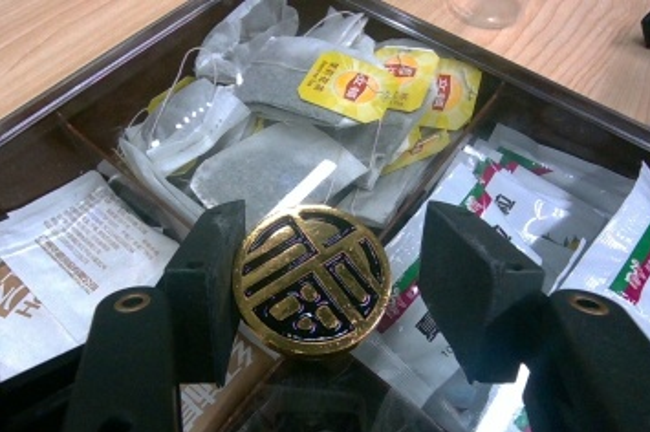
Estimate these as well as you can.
- the gold disc breadth (cm): 3
